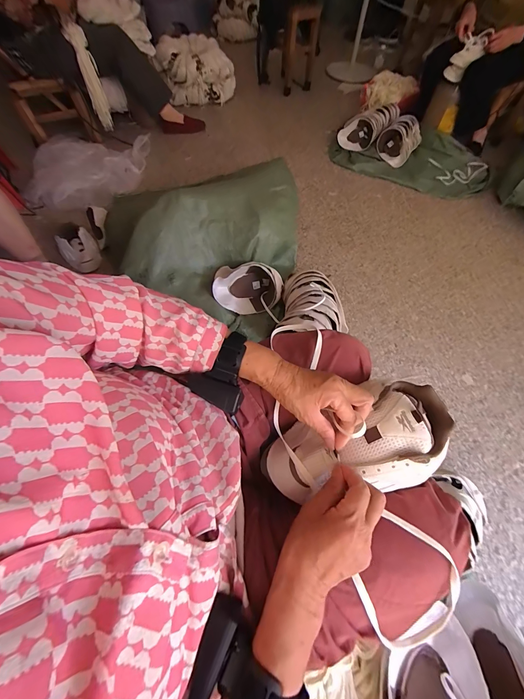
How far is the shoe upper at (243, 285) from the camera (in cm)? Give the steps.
Opposite edges: (211, 288), (283, 288)
Real size ≈ 23.5 cm
Apparent size = 283 − 211 = 72 px
Focal length ≈ 280 px
Distance = focal length × real size ÷ apparent size = 280 × 23.5 ÷ 72 = 91.4 cm
